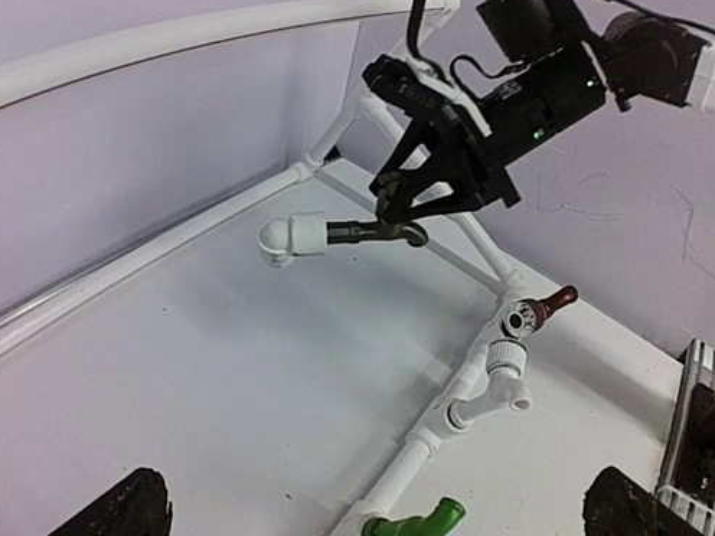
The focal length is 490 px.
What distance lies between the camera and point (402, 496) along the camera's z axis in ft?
1.460

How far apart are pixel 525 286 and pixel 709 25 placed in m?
0.449

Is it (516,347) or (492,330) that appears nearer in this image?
(516,347)

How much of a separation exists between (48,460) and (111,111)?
398 millimetres

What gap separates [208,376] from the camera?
510mm

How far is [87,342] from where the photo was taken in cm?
50.4

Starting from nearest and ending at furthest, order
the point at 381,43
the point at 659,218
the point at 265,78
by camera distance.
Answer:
the point at 659,218 < the point at 265,78 < the point at 381,43

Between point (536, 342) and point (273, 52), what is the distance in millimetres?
568

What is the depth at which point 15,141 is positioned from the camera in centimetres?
43.7

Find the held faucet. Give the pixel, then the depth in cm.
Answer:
(352,232), 41.3 cm

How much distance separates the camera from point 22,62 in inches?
7.81

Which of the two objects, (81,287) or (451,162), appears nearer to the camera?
(451,162)

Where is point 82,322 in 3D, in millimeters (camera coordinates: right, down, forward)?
(-327, 66, 521)

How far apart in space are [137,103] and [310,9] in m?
0.305

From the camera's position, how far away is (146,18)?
0.487 m

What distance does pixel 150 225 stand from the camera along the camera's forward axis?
675 mm

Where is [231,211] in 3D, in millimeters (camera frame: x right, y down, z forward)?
(-186, -83, 706)

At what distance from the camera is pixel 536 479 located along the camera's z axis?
478 mm
